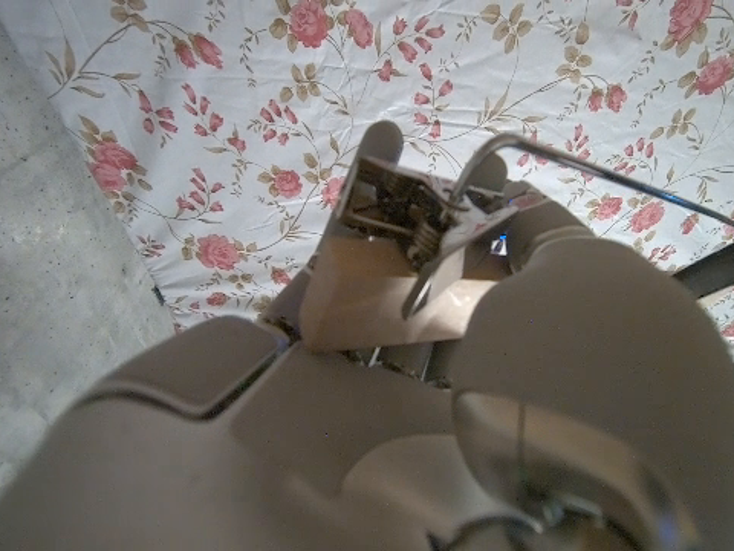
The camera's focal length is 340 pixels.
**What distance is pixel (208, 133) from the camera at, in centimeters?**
57.0 cm

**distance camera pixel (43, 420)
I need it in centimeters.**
70.2 cm

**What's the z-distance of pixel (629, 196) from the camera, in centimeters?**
58.7 cm

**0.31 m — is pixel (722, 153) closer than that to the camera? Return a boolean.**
false

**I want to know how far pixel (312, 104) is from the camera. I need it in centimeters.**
53.0 cm

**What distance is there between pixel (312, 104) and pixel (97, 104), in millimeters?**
307 mm

